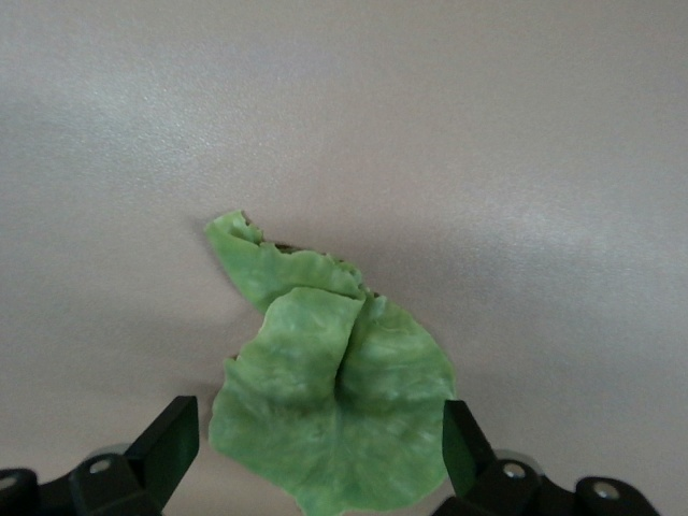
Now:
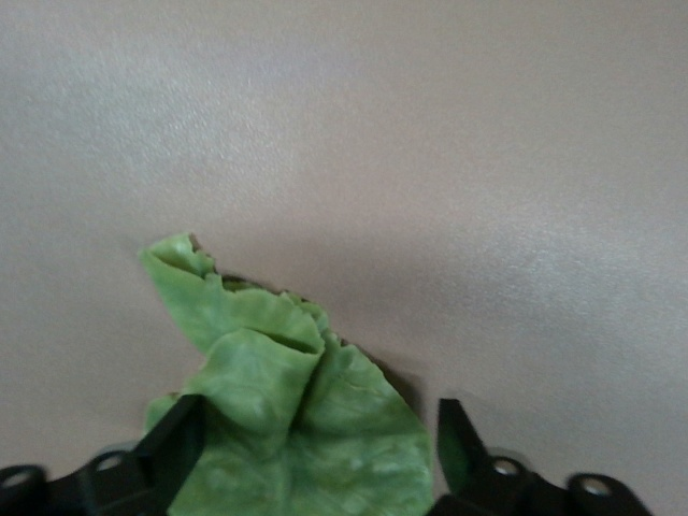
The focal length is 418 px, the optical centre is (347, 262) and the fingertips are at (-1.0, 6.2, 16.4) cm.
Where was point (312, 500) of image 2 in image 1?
[361, 426]
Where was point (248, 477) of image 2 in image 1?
[306, 412]
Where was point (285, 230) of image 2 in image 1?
[318, 202]
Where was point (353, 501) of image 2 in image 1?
[394, 424]
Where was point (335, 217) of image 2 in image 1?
[359, 188]
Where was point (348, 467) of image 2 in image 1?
[386, 398]
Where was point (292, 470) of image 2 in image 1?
[341, 404]
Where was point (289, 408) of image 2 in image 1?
[338, 350]
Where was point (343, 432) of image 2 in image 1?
[381, 367]
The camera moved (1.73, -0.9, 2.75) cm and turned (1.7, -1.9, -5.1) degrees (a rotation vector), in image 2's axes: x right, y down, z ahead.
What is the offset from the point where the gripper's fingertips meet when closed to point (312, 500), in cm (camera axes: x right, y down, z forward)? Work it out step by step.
Same point in image 1: (361, 426)
Lens distortion: small
Corrected for the turn = (361, 426) rotated by (-1.7, 1.9, 5.1) degrees = (360, 442)
Shift in y = 442 - 500 = -58 px
Pixels from centre = 442 - 262 = 180 px
Depth = (focal length · move down - pixels from centre · move ahead) / shift = (418 · (-0.9) - 180 · 2.75) / (-58) = (-376.2 - 495) / (-58) = -871.2 / (-58) = 15.0 cm
Right of the camera = (x - centre x) · depth / focal length = (312 - 347) · 15.0 / 418 = -1.3 cm
Down from the camera = (y - centre y) · depth / focal length = (500 - 262) · 15.0 / 418 = 8.5 cm
From the fingertips = (right, down, depth) - fingertips = (-1.3, 8.5, 15.0) - (-1.0, 6.2, 16.4) = (-0.3, 2.3, -1.4) cm
Between the fingers? no
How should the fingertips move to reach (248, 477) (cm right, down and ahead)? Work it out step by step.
Same point in image 1: (306, 412)
Lens distortion: small
Corrected for the turn = (306, 412) rotated by (-1.7, 1.9, 5.1) degrees = (306, 422)
Shift in x = 306 - 248 = 58 px
Pixels from centre = 306 - 347 = -41 px
Depth = (focal length · move right - pixels from centre · move ahead) / shift = (418 · 1.73 - (-41) · 2.75) / 58 = (723.14 - (-112.75)) / 58 = 835.89 / 58 = 14.4 cm
Right of the camera = (x - centre x) · depth / focal length = (248 - 347) · 14.4 / 418 = -3.4 cm
Down from the camera = (y - centre y) · depth / focal length = (477 - 262) · 14.4 / 418 = 7.4 cm
From the fingertips = (right, down, depth) - fingertips = (-3.4, 7.4, 14.4) - (-1.0, 6.2, 16.4) = (-2.4, 1.2, -2.0) cm
Between the fingers? maybe
